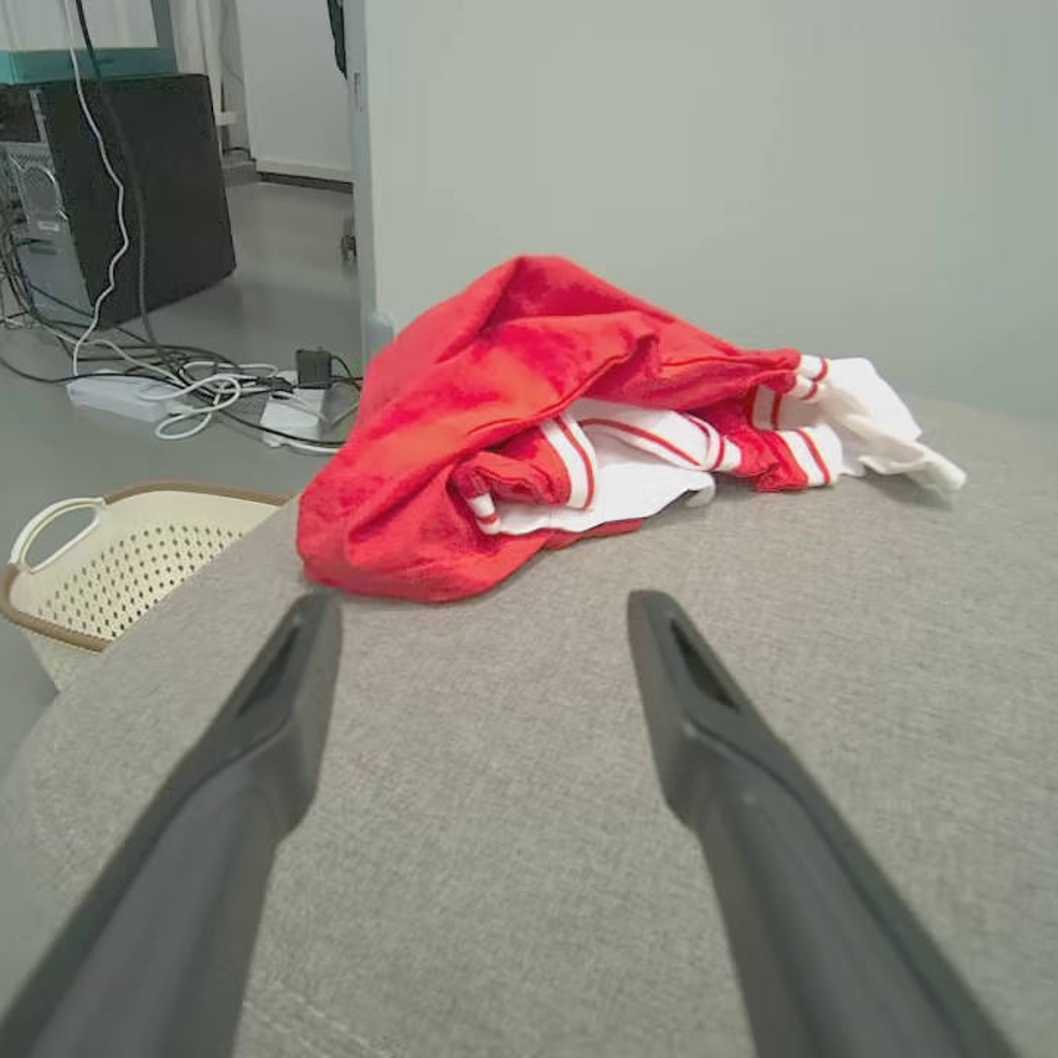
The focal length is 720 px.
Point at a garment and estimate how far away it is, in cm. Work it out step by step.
Pixel: (563, 413)
Opposite edges: (576, 266), (634, 528)
Size in the image = √((634 − 576)² + (528 − 266)²) = 268 px
Actual size ≈ 11.8 cm
Distance = focal length × actual size ÷ size in the image = 720 × 11.8 ÷ 268 = 31.7 cm
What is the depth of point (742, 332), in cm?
74.8
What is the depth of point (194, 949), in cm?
6.0
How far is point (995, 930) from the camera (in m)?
0.17
